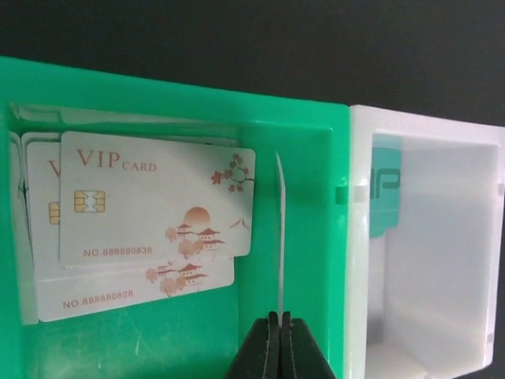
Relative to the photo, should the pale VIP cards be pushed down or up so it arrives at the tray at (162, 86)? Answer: up
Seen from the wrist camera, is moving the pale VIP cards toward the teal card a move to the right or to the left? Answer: right
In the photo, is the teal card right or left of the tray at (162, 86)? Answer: right
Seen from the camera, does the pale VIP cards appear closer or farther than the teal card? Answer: closer
